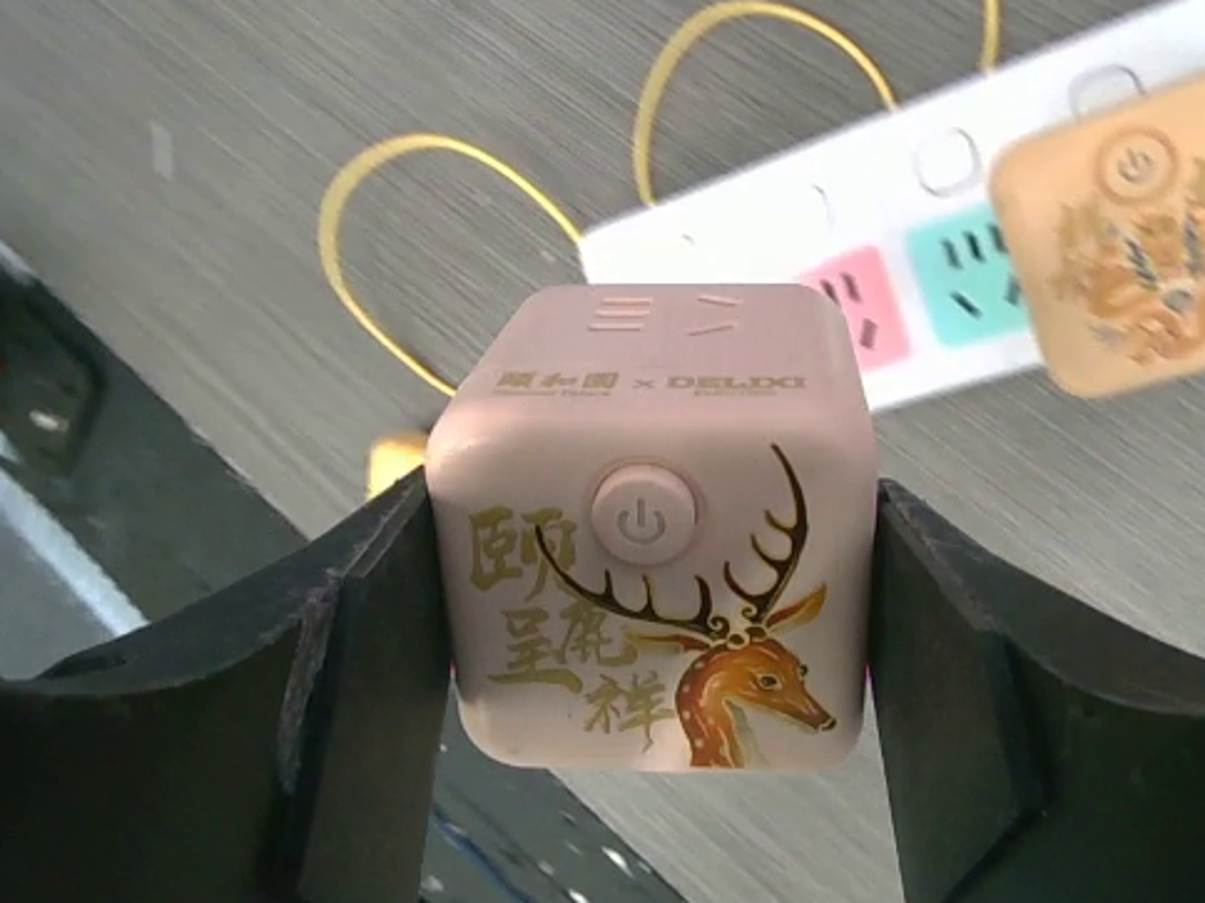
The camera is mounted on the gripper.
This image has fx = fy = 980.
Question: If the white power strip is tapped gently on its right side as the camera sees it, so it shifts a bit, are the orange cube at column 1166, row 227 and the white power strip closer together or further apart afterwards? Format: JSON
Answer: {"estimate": "further apart"}

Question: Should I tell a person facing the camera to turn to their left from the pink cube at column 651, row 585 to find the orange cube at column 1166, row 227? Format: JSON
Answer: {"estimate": "yes"}

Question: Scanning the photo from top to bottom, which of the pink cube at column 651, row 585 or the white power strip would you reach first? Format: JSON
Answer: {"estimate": "the white power strip"}

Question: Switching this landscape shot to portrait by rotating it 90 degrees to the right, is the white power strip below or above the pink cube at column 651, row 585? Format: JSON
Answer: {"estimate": "below"}

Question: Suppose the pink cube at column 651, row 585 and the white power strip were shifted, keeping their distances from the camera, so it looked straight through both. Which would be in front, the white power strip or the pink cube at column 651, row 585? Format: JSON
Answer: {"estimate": "the pink cube"}

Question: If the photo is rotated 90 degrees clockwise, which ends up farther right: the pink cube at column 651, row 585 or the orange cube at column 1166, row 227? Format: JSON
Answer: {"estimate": "the orange cube"}

